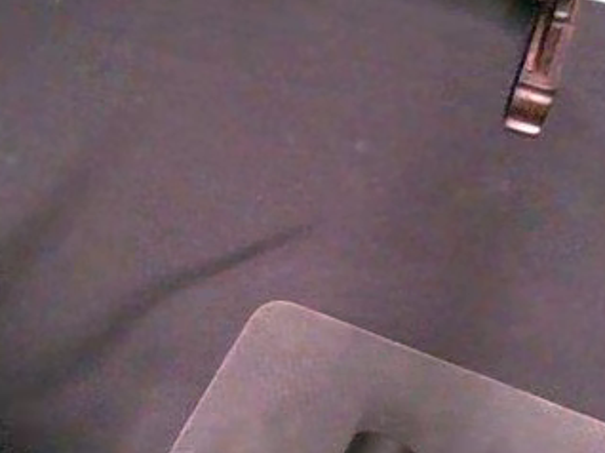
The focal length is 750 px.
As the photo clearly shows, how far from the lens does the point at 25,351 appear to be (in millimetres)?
224

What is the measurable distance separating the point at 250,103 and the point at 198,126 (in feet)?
0.07

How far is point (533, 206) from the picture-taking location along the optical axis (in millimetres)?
259

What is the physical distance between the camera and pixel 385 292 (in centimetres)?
23.7

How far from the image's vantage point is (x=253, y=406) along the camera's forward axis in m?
0.21

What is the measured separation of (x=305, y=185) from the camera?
266 mm

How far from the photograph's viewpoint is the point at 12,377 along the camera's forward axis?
21.8 cm

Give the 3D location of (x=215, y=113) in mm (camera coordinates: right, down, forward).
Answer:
(-33, -43, 290)

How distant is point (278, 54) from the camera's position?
311mm

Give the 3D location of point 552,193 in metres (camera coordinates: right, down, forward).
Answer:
(0.088, -0.012, 0.263)

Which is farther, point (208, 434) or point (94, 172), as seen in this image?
point (94, 172)

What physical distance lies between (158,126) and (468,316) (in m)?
0.14

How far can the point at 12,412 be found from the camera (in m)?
0.21

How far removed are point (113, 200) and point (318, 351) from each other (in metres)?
0.09

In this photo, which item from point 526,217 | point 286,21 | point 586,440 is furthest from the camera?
point 286,21

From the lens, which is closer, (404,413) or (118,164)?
(404,413)

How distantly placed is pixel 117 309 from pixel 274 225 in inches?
2.32

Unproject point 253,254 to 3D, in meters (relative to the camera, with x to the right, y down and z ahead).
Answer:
(-0.016, 0.009, 0.247)

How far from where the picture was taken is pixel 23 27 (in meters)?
0.32

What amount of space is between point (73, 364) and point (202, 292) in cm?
4.4

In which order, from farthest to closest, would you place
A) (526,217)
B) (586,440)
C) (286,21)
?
(286,21)
(526,217)
(586,440)

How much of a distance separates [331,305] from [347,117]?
3.40 inches

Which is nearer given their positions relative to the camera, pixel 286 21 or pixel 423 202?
pixel 423 202
